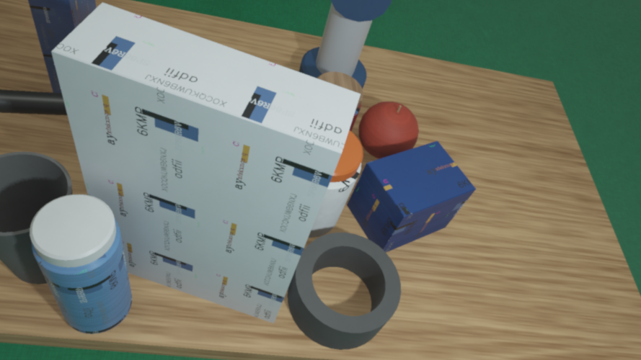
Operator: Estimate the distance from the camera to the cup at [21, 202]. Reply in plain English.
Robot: It's about 46.2 centimeters away.
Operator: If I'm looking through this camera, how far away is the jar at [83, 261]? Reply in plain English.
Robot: That's 35.4 centimeters.
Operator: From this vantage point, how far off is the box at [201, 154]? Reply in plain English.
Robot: About 32.5 centimeters.
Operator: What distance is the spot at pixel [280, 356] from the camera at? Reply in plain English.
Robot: Estimated at 48.9 centimeters.
